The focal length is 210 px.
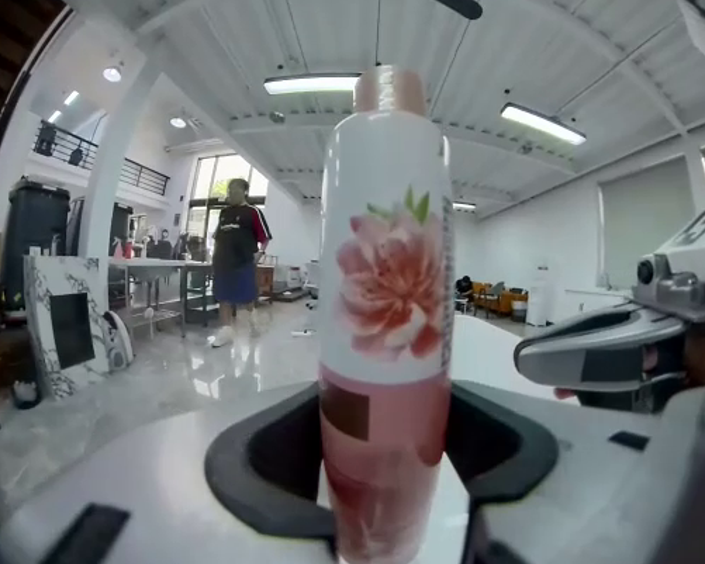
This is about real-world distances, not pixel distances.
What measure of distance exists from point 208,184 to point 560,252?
1035.2cm

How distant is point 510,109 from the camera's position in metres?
1.55

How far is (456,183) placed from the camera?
14.936 ft

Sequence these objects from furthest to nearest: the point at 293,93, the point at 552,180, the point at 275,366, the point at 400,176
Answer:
the point at 552,180 > the point at 293,93 > the point at 275,366 > the point at 400,176

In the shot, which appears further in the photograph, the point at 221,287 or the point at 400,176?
the point at 221,287

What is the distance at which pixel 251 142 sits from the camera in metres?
3.51

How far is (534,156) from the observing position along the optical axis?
2.46m

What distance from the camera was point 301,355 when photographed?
2179 millimetres

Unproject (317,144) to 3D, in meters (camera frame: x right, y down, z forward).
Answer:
(-0.726, -2.597, 3.642)

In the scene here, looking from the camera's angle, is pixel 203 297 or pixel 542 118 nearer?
pixel 542 118

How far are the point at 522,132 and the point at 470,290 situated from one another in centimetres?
420.4

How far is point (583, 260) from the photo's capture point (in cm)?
258.8

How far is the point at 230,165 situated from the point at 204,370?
24.323 ft

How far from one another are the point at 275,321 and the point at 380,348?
359.8 centimetres

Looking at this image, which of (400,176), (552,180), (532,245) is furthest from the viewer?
(532,245)

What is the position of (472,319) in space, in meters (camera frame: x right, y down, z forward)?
(0.808, 0.265, 1.298)

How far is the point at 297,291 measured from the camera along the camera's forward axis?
602.6 centimetres

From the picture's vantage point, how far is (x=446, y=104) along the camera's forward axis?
7.027 ft

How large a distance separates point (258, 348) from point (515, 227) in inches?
239.66

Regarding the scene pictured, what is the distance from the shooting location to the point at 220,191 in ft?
21.77

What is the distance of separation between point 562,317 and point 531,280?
1203 mm

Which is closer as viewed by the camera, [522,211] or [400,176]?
[400,176]

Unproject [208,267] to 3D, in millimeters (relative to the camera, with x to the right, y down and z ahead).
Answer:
(-1986, -187, 2729)
